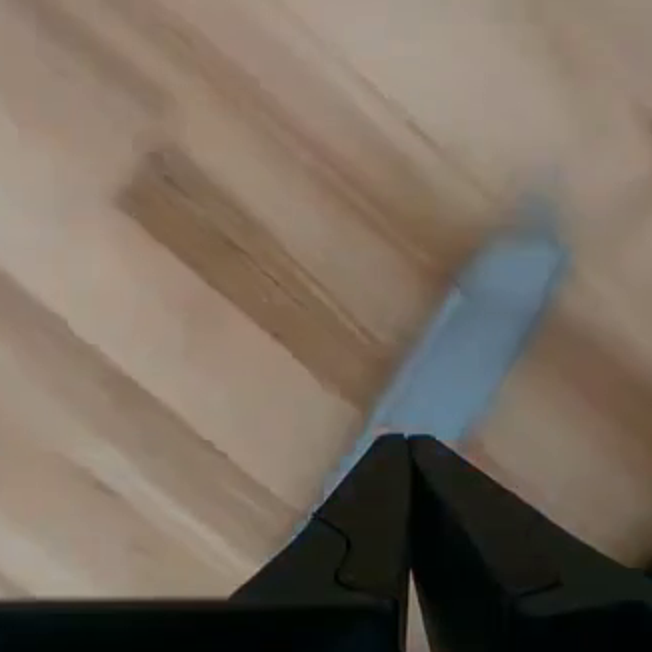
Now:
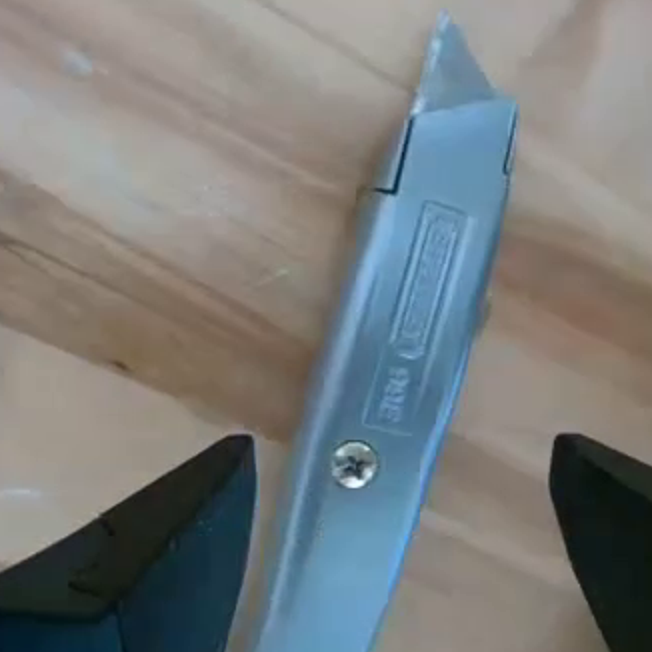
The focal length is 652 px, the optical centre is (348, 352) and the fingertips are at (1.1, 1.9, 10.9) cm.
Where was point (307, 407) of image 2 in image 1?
[378, 395]
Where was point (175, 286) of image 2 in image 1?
[323, 301]
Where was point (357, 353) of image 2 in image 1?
[416, 375]
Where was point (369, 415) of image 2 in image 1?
[414, 415]
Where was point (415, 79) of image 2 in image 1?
[502, 197]
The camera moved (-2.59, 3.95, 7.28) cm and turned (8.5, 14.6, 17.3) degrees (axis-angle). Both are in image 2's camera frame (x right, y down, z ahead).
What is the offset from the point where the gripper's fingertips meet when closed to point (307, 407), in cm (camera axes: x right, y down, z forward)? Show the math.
In image 1: (378, 395)
Lens distortion: small
Without the rotation = (378, 395) rotated by (-8.5, -14.6, -17.3) degrees = (238, 509)
Shift in y = 509 − 407 = 102 px
Pixels from centre = 509 − 352 = 157 px
Depth = (focal length × move down − pixels from centre × move ahead) ÷ shift = (652 × 3.95 − 157 × 7.28) ÷ 102 = (2575.4 − 1142.96) ÷ 102 = 1432.44 ÷ 102 = 14.0 cm
Right of the camera = (x − centre x) × depth ÷ focal length = (307 − 348) × 14.0 ÷ 652 = -0.9 cm
Down from the camera = (y − centre y) × depth ÷ focal length = (407 − 352) × 14.0 ÷ 652 = 1.2 cm
Offset = (right, down, depth) − fingertips = (-0.9, 1.2, 14.0) − (1.1, 1.9, 10.9) = (-2.0, -0.7, 3.1) cm
Would the fingertips close on that exact spot? no
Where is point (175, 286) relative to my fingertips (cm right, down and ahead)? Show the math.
In image 1: (323, 301)
Lens distortion: small
Without the rotation = (323, 301) rotated by (-8.5, -14.6, -17.3) degrees = (153, 433)
Shift in y = 433 − 286 = 147 px
Pixels from centre = 433 − 352 = 81 px
Depth = (focal length × move down − pixels from centre × move ahead) ÷ shift = (652 × 3.95 − 81 × 7.28) ÷ 147 = (2575.4 − 589.68) ÷ 147 = 1985.72 ÷ 147 = 13.5 cm
Right of the camera = (x − centre x) × depth ÷ focal length = (175 − 348) × 13.5 ÷ 652 = -3.6 cm
Down from the camera = (y − centre y) × depth ÷ focal length = (286 − 352) × 13.5 ÷ 652 = -1.4 cm
Offset = (right, down, depth) − fingertips = (-3.6, -1.4, 13.5) − (1.1, 1.9, 10.9) = (-4.7, -3.3, 2.6) cm
Would the fingertips close on that exact spot? no
